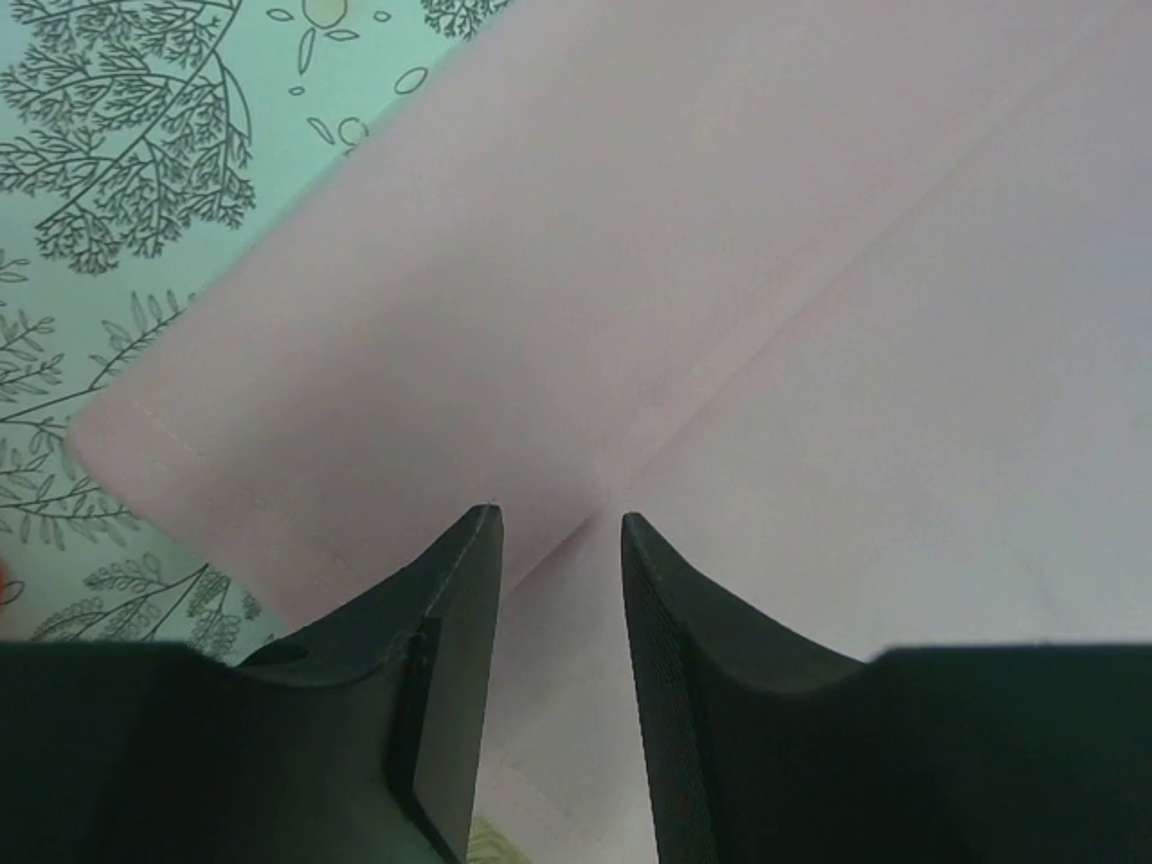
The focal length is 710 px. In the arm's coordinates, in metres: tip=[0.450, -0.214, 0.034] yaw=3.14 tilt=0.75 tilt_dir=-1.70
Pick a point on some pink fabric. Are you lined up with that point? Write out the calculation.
Pink fabric: at (542, 265)
Going straight down, the gripper lands at: (547, 503)
Gap right in the picture ≈ -0.001 m
Gap up in the picture ≈ 0.055 m
Picture right, in the arm's axes = (cos(yaw), sin(yaw)) = (cos(3.14), sin(3.14)) = (-1.000, 0.002)
Picture up, in the arm's axes = (-sin(yaw), cos(yaw)) = (-0.002, -1.000)
Move = gap right × picture right + gap up × picture up = -0.001 × (-1.000, 0.002) + 0.055 × (-0.002, -1.000) = (0.001, -0.055) m
Goal = tip + move = (0.450, -0.214) + (0.001, -0.055) = (0.451, -0.269) m
Length of the move = √(0.001² + (-0.055)²) = 0.055 m
Lined up (within 0.02 m)? 0.055 ≥ 0.02, so no
